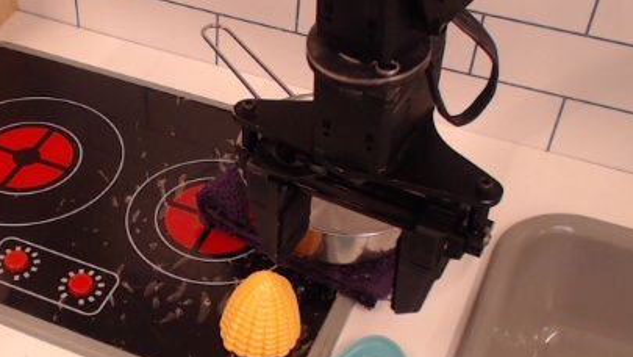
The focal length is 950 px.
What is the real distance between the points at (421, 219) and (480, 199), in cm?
2.6
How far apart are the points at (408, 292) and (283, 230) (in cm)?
5.7
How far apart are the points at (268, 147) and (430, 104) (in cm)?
6.1
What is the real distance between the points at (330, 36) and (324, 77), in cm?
1.3
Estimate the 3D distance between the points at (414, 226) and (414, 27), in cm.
7.6
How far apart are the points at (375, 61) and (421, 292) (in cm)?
9.7
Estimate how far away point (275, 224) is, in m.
0.371
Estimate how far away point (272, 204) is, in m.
0.364
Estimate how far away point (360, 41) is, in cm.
29.3
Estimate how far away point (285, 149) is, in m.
0.361
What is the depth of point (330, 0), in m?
0.292
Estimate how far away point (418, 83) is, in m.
0.321
